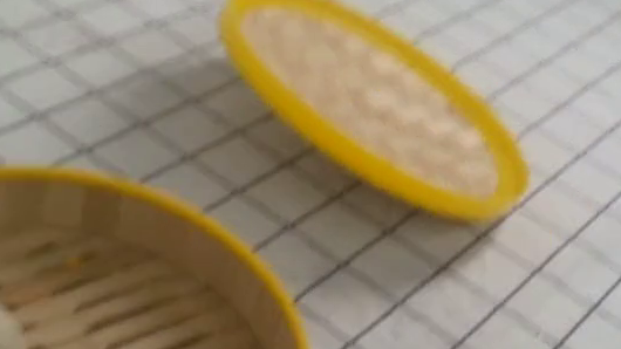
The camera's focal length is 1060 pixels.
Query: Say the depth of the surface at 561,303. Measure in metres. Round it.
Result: approximately 0.61 metres
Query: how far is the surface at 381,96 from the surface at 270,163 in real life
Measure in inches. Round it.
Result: approximately 4 inches
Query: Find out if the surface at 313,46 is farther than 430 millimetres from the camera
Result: yep
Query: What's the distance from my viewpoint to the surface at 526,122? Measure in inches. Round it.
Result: approximately 30 inches
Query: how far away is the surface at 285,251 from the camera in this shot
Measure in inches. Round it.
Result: approximately 23 inches
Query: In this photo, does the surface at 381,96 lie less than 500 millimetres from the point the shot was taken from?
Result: nope
